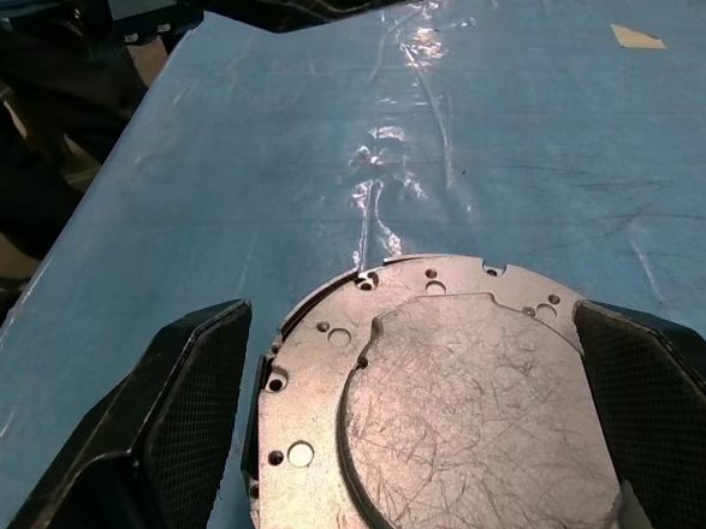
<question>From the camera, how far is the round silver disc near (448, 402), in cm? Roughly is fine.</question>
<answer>9 centimetres</answer>
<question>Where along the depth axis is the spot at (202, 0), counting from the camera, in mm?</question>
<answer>88 millimetres</answer>
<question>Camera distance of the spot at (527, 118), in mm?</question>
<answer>224 millimetres</answer>
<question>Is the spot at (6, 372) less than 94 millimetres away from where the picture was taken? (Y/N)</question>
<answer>N</answer>
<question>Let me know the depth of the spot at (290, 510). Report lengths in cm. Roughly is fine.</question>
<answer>8 centimetres</answer>
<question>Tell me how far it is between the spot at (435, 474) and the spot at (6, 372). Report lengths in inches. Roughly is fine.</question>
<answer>6 inches</answer>
